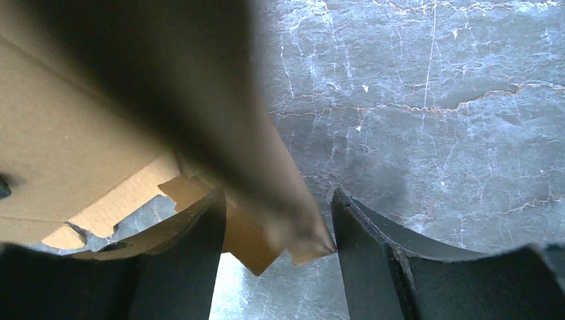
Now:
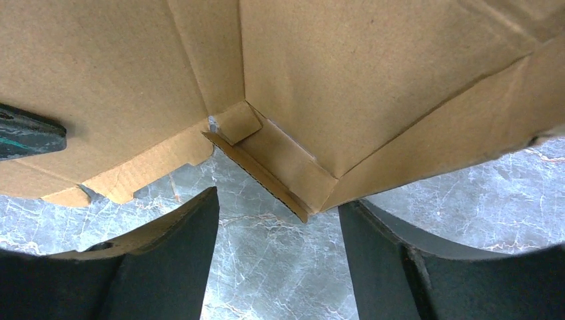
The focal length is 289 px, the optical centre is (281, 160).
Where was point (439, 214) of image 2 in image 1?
[444, 184]
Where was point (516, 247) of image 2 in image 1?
[553, 200]
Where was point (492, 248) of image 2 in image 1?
[521, 209]
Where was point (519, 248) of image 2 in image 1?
[557, 201]
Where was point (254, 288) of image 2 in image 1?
[259, 311]
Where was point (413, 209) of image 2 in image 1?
[412, 186]
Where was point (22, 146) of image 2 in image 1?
moved
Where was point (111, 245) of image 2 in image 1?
on the gripper
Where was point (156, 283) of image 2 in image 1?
on the gripper
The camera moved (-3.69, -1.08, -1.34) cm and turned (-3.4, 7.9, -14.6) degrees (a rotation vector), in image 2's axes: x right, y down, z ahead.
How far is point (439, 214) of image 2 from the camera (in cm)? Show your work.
In image 1: (444, 184)
Lens distortion: small
Without the rotation = (444, 184) rotated by (3.4, -7.9, 14.6) degrees = (386, 199)
Disparity in x = 386 - 439 = -53 px
Pixels from centre = 386 - 281 = 105 px
Depth = (focal length * move right - pixels from centre * move ahead) / disparity = (289 * (-3.69) - 105 * (-1.34)) / (-53) = (-1066.41 - (-140.7)) / (-53) = -925.71 / (-53) = 17.5 cm
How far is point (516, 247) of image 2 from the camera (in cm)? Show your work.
In image 1: (553, 200)
Lens distortion: small
Without the rotation = (553, 200) rotated by (3.4, -7.9, 14.6) degrees = (470, 234)
Disparity in x = 470 - 516 = -46 px
Pixels from centre = 470 - 281 = 189 px
Depth = (focal length * move right - pixels from centre * move ahead) / disparity = (289 * (-3.69) - 189 * (-1.34)) / (-46) = (-1066.41 - (-253.26)) / (-46) = -813.15 / (-46) = 17.7 cm
